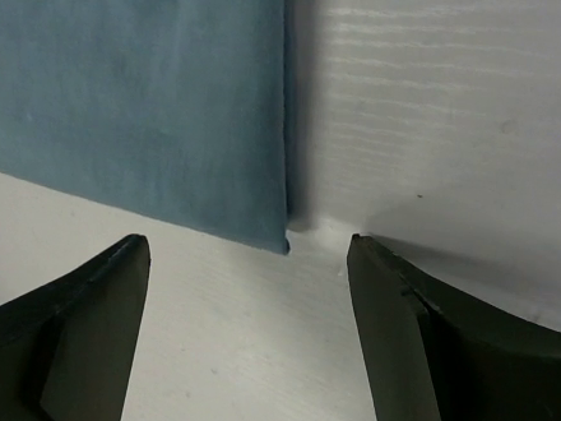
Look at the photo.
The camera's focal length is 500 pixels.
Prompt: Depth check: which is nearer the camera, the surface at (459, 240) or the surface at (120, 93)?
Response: the surface at (459, 240)

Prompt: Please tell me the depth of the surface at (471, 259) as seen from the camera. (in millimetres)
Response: 137 millimeters

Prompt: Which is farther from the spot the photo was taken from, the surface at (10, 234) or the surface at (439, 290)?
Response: the surface at (10, 234)

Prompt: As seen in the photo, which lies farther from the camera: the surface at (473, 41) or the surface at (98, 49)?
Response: the surface at (98, 49)

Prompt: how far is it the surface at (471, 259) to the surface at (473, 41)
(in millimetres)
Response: 56 millimeters

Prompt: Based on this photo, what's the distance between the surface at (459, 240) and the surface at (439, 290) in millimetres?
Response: 41 millimeters

